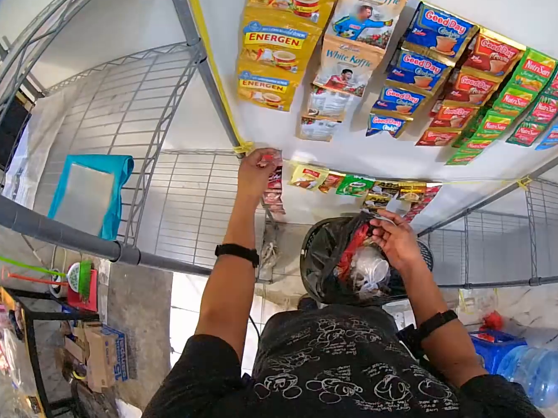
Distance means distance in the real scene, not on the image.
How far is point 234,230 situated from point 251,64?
11.42 inches

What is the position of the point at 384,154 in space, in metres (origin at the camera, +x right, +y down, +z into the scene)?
(0.276, -0.148, 0.631)

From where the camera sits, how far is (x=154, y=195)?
2.331ft

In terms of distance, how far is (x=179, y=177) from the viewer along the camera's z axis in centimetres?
71.8

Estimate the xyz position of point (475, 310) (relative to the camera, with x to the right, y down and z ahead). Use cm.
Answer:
(122.1, 66.7, 119.2)

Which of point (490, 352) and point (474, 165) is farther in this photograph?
point (490, 352)

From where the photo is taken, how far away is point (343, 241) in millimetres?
901

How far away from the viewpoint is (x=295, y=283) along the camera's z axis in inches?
54.99

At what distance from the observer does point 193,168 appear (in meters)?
0.719

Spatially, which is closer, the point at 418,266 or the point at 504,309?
the point at 418,266

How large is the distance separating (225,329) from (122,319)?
1639mm

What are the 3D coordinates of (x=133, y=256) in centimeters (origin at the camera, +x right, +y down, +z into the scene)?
(-17.4, 5.3, 26.3)

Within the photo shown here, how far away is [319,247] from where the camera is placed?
971mm

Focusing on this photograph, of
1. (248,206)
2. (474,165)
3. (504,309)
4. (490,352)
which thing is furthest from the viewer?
(504,309)

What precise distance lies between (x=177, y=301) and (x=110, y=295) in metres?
0.642

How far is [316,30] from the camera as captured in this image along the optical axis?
0.913 ft

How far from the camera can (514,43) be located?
0.587 ft

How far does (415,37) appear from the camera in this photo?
247 millimetres

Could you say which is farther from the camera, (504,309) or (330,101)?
(504,309)

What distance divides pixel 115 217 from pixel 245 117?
1.248 feet

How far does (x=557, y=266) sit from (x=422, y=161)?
579 millimetres

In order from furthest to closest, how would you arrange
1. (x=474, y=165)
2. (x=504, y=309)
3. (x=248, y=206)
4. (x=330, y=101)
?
1. (x=504, y=309)
2. (x=474, y=165)
3. (x=248, y=206)
4. (x=330, y=101)

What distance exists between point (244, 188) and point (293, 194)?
62.2cm
